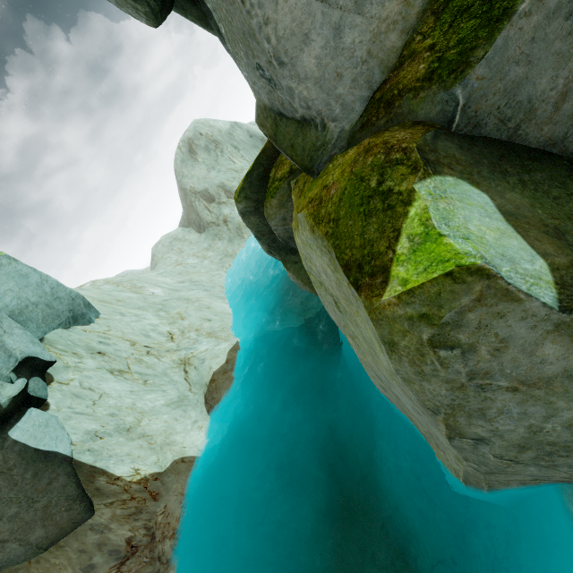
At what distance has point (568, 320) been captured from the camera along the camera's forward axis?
2.83 metres

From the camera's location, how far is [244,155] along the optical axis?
39.5m

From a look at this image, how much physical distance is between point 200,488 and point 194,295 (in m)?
14.1

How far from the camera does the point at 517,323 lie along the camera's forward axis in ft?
9.48

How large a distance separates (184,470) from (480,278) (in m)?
15.5

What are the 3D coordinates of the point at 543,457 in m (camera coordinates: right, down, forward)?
(3.57, 2.38, 3.98)

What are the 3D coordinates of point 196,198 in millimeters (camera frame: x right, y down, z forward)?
(-11709, -11476, 37281)

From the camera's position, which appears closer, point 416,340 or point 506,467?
point 416,340

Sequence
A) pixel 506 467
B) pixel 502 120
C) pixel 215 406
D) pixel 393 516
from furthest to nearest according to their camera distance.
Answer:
pixel 215 406
pixel 393 516
pixel 506 467
pixel 502 120

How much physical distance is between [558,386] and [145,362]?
18.2 metres

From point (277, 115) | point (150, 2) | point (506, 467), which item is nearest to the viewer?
point (506, 467)

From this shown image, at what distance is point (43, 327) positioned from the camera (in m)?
15.4

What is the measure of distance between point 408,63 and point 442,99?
853mm

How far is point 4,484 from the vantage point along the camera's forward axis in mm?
10312

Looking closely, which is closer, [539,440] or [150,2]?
[539,440]

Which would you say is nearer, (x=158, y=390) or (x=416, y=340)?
(x=416, y=340)

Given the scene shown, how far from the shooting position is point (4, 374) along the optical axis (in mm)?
12430

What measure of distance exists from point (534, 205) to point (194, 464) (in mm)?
15951

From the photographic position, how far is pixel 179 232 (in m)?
38.8

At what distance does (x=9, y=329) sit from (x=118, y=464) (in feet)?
27.1

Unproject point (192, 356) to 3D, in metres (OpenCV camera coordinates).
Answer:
(-5.84, 4.35, 17.72)

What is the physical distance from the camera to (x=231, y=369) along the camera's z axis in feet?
54.2

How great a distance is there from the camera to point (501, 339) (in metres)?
3.01
